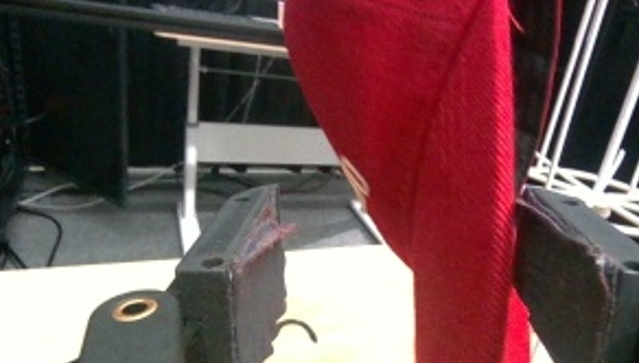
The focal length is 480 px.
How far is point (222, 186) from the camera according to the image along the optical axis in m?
2.10

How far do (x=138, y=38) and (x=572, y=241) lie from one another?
199.3cm

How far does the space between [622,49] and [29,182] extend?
2.12 meters

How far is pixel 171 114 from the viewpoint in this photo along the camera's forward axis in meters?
2.01

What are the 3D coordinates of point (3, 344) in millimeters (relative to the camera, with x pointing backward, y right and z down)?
(-378, -243, 127)

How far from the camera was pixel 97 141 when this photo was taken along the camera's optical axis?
1.60 metres

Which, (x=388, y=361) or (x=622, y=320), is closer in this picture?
(x=622, y=320)

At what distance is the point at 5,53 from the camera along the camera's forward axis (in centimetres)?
172.4

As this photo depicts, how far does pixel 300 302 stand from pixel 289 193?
1681 millimetres

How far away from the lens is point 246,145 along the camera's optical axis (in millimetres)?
1766

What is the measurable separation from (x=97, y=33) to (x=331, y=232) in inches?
40.40

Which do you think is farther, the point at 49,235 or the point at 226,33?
the point at 49,235

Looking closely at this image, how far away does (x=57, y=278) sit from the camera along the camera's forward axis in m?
0.46

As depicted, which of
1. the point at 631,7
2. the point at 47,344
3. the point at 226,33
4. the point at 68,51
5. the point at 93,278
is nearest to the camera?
the point at 47,344

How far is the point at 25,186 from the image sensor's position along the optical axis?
6.172 ft

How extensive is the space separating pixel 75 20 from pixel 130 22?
0.320ft

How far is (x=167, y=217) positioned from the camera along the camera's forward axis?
5.993 feet

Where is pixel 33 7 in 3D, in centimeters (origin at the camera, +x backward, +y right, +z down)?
(-94.2, -52.7, -32.2)

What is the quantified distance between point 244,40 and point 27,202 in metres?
1.19

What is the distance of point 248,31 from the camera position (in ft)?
3.48

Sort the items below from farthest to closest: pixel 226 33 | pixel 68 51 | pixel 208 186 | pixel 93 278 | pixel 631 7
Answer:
pixel 208 186 > pixel 68 51 > pixel 631 7 > pixel 226 33 > pixel 93 278

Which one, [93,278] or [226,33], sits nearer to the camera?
[93,278]

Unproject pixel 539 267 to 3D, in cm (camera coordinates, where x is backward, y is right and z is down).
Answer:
(-8.8, 4.3, 1.7)
